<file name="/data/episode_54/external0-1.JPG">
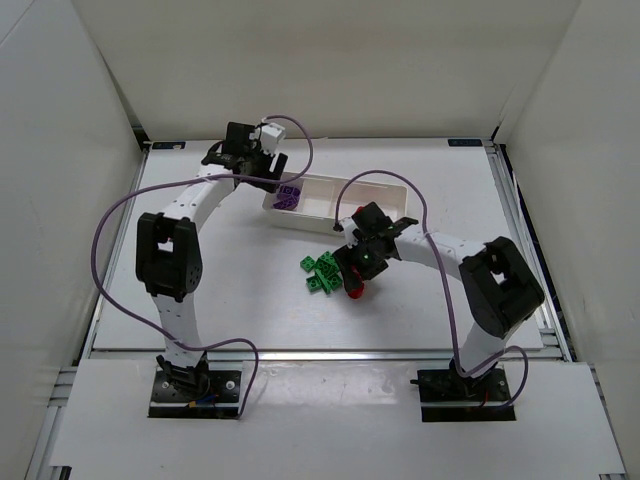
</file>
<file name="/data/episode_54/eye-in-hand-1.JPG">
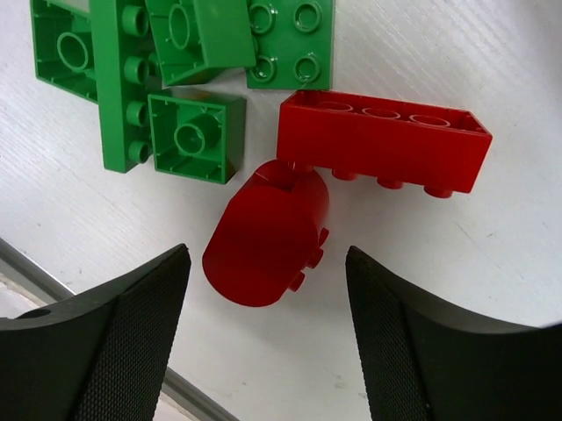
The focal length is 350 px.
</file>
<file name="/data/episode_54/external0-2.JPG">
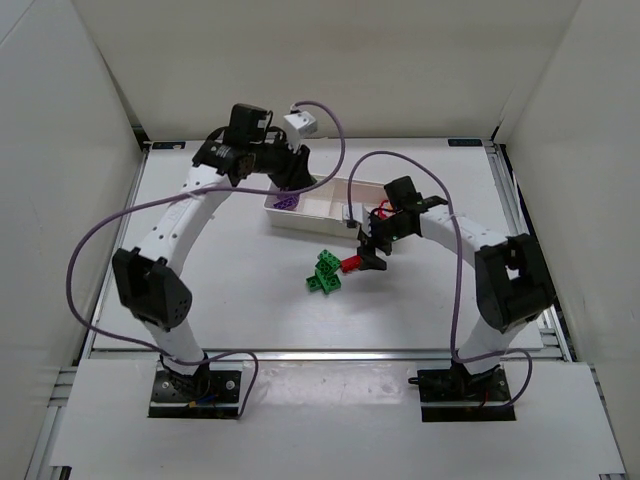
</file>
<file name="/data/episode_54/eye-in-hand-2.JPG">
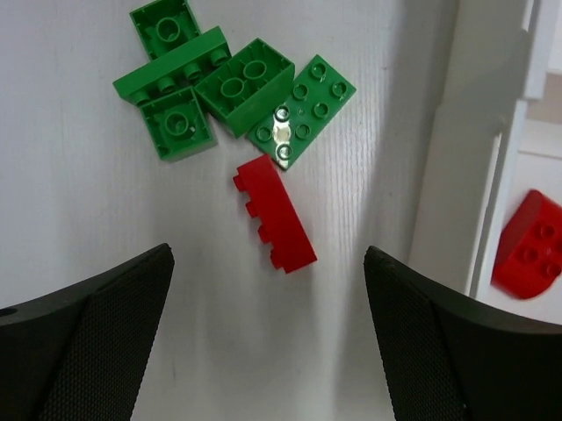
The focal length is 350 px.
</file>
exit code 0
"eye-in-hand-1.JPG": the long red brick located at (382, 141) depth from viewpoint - 10.6 cm.
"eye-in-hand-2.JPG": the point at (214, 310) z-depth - 21.8 cm.
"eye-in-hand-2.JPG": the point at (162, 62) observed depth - 17.8 cm.
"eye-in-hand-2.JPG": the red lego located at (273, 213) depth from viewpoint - 18.4 cm.
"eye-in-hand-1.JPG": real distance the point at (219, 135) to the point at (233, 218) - 3.4 cm.
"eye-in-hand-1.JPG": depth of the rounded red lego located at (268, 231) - 13.2 cm.
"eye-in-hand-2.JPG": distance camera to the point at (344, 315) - 21.9 cm.
